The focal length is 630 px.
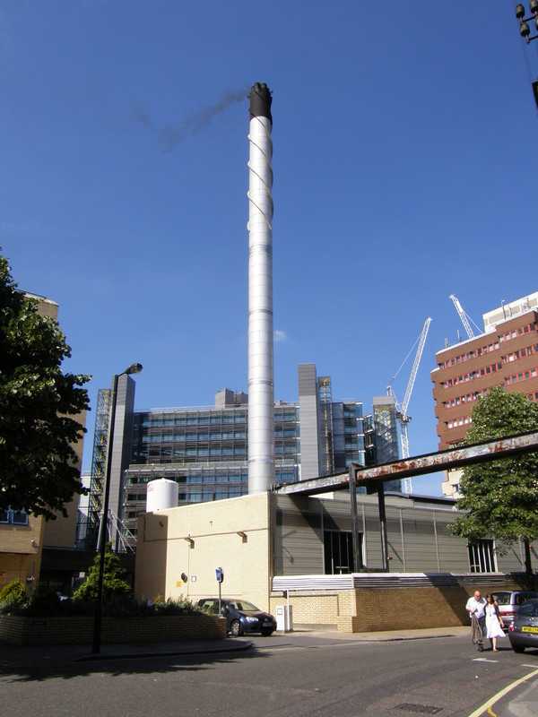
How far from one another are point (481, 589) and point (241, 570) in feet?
43.9

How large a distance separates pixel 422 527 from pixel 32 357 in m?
31.0

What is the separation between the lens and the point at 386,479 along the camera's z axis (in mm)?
31781

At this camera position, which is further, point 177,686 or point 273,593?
point 273,593

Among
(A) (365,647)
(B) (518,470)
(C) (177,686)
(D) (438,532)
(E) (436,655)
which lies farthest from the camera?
(D) (438,532)

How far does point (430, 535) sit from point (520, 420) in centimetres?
1020

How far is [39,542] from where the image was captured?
38156mm

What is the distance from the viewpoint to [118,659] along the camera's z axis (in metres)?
16.9

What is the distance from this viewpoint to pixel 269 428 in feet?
155

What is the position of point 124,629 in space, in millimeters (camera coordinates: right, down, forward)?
(-4798, 8986, 20766)

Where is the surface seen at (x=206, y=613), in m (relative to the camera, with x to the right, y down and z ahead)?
(-2.32, 9.48, 23.30)

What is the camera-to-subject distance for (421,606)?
30.8m

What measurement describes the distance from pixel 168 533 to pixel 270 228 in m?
26.0

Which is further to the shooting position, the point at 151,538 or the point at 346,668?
the point at 151,538

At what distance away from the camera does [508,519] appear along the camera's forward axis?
34.7 meters

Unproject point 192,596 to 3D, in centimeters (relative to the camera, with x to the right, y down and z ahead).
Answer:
(-479, 1488, 3919)

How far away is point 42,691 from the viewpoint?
1120 cm

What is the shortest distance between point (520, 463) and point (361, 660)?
2272cm

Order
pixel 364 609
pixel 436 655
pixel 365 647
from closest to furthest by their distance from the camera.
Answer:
pixel 436 655, pixel 365 647, pixel 364 609

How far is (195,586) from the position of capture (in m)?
39.2

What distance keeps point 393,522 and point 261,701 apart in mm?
30781

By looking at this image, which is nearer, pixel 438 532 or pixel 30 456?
pixel 30 456

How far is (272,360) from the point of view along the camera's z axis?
48.8 meters
